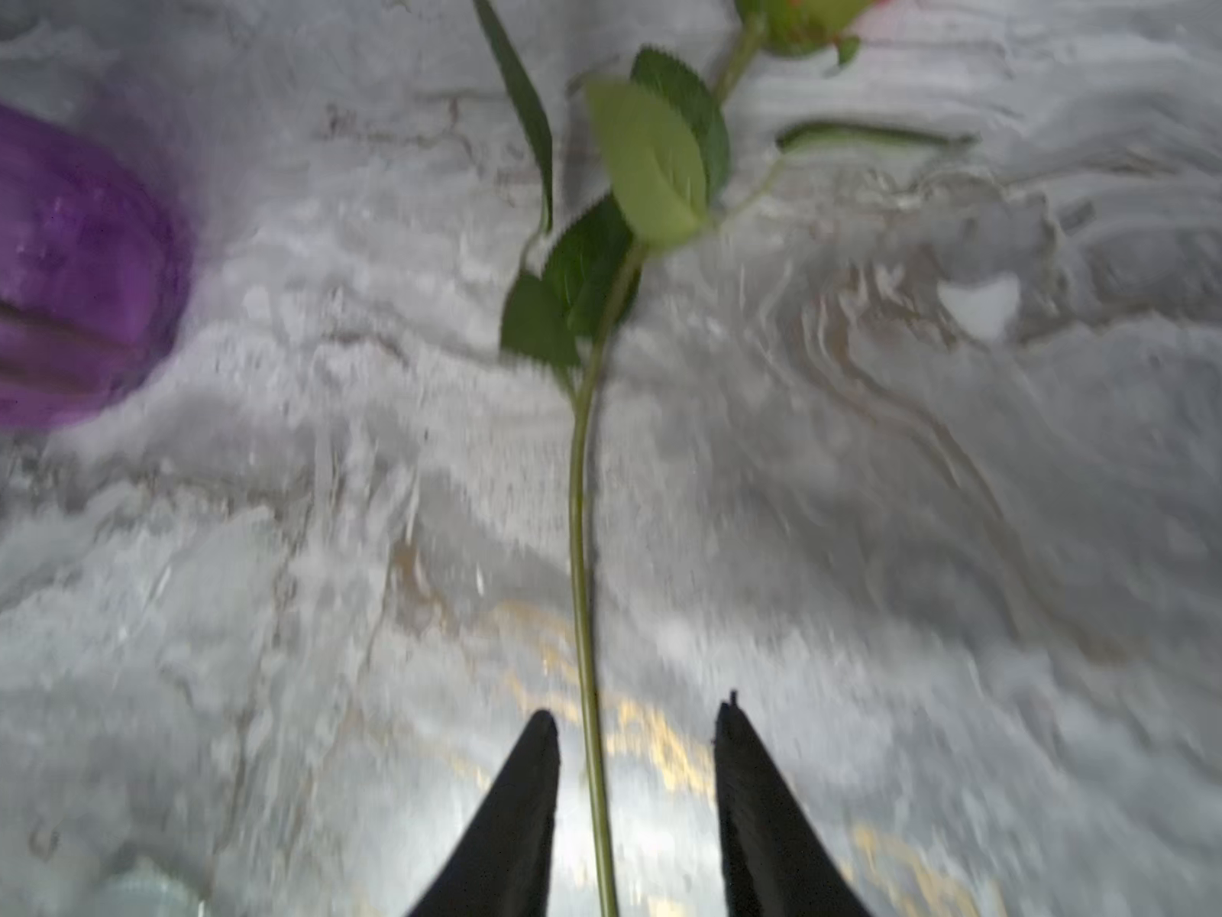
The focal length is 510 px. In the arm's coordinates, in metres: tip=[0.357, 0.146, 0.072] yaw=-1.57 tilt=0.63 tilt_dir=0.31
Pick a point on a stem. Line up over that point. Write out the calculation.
Stem: at (751, 40)
Where the gripper would land: (675, 651)
Offset right in the image ~ 0.028 m
Offset up in the image ~ 0.180 m
Image right, in the arm's axes = (cos(yaw), sin(yaw)) = (cos(-1.57), sin(-1.57)) = (0.001, -1.000)
Image up, in the arm's axes = (-sin(yaw), cos(yaw)) = (1.000, 0.001)
Move = offset right * image right + offset up * image up = 0.028 * (0.001, -1.000) + 0.180 * (1.000, 0.001) = (0.180, -0.028) m
Goal = tip + move = (0.357, 0.146) + (0.180, -0.028) = (0.537, 0.118) m
Distance to move = sqrt(0.180**2 + (-0.028)**2) = 0.182 m
Lined up before moving (within 0.02 m)? 0.182 >= 0.02, so no
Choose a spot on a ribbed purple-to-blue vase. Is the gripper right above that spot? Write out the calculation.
Ribbed purple-to-blue vase: at (59, 253)
Where the gripper would land: (675, 651)
Offset right in the image ~ -0.189 m
Offset up in the image ~ 0.116 m
Image right, in the arm's axes = (cos(yaw), sin(yaw)) = (cos(-1.57), sin(-1.57)) = (0.001, -1.000)
Image up, in the arm's axes = (-sin(yaw), cos(yaw)) = (1.000, 0.001)
Move = offset right * image right + offset up * image up = -0.189 * (0.001, -1.000) + 0.116 * (1.000, 0.001) = (0.116, 0.189) m
Goal = tip + move = (0.357, 0.146) + (0.116, 0.189) = (0.473, 0.335) m
Distance to move = sqrt(0.116**2 + 0.189**2) = 0.222 m
Lined up (within 0.02 m)? 0.222 >= 0.02, so no
